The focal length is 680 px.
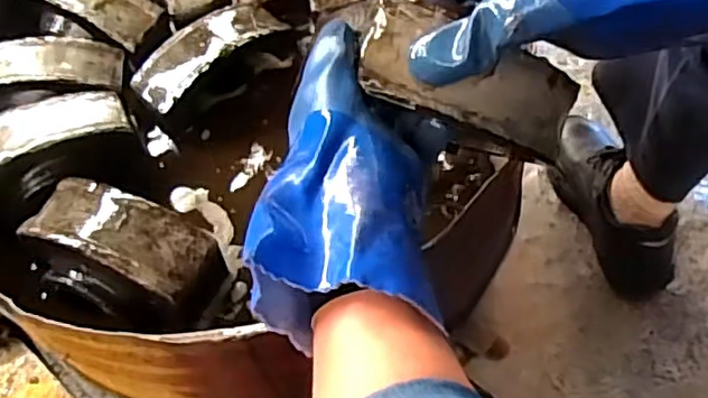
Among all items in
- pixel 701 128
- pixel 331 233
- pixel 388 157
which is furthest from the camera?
pixel 701 128

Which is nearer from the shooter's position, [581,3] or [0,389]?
[581,3]

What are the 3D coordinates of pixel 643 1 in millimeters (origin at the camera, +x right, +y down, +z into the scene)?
(150, -102, 349)

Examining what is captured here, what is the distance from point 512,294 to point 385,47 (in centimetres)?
55.0

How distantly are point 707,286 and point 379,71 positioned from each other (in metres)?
0.665

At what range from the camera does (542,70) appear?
435 mm

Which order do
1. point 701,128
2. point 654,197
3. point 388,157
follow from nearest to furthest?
point 388,157 < point 701,128 < point 654,197

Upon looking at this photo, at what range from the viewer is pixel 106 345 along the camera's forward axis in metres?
0.506

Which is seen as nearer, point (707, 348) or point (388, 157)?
point (388, 157)

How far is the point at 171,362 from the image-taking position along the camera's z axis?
0.514 meters

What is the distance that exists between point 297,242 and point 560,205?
0.696 metres

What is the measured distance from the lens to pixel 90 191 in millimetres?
562

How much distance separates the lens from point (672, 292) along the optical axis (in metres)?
0.875

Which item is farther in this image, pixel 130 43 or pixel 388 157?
pixel 130 43

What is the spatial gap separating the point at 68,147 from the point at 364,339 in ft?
1.322

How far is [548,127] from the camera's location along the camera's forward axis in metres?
0.449

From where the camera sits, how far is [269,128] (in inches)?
26.41

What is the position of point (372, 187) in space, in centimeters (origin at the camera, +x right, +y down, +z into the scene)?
(1.0, -0.6, 35.2)

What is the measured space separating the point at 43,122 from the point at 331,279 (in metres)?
0.408

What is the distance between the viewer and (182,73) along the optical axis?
63.4 cm

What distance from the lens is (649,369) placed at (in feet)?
2.703

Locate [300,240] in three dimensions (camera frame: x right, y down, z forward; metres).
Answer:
(-0.026, 0.020, 0.335)

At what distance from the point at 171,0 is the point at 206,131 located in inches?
6.31
